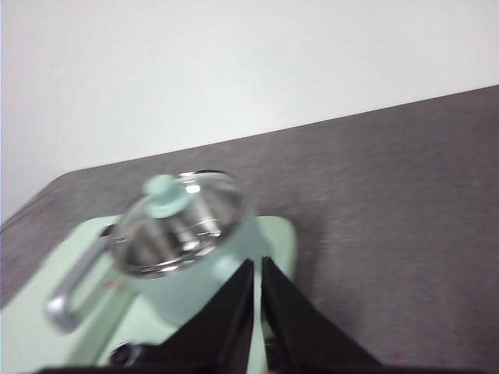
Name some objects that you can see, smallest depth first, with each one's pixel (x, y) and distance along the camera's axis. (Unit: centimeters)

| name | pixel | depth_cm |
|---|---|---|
| light green stove | [109, 310] | 39.1 |
| light green cooking pot | [187, 234] | 39.4 |

